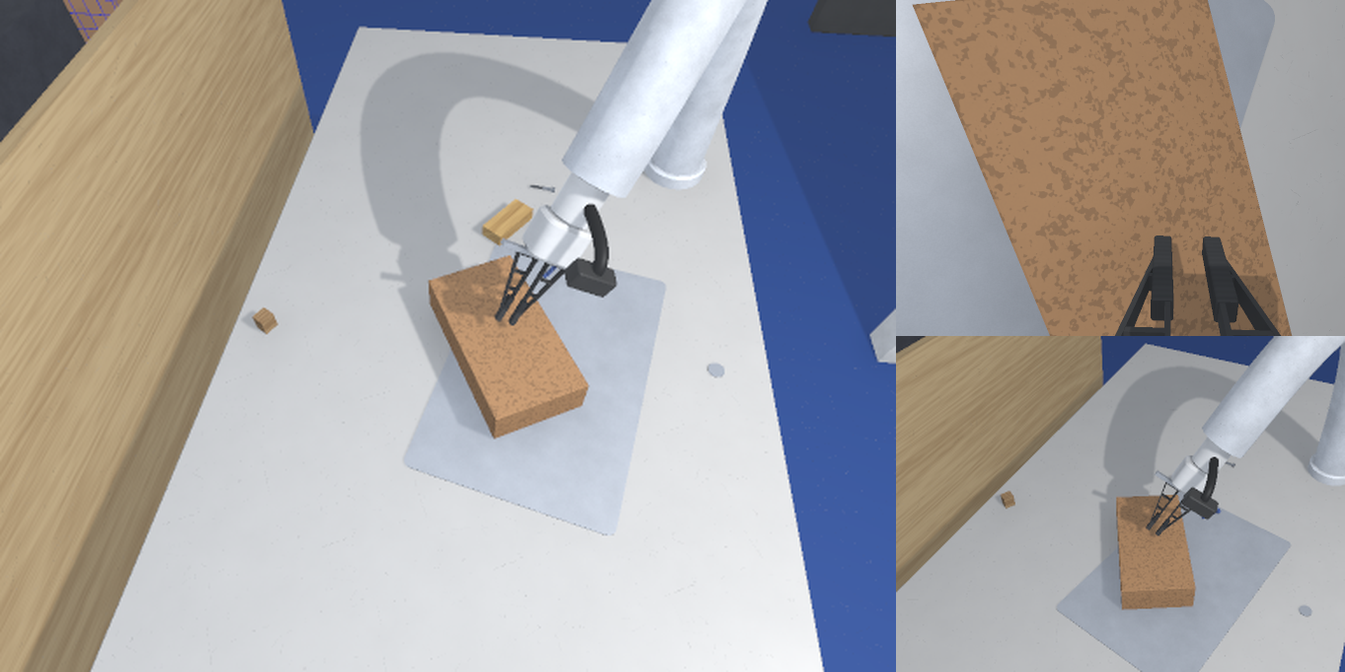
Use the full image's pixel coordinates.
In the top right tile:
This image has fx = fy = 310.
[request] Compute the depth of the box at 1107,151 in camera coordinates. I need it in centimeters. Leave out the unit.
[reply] 12.7
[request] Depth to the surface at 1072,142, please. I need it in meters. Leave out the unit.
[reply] 0.122
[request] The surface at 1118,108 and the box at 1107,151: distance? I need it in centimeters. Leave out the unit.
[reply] 1.8
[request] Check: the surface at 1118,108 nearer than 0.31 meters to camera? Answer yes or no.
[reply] Yes
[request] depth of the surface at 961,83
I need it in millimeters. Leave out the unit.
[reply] 109
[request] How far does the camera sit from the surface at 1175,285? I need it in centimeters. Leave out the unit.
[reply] 14.1
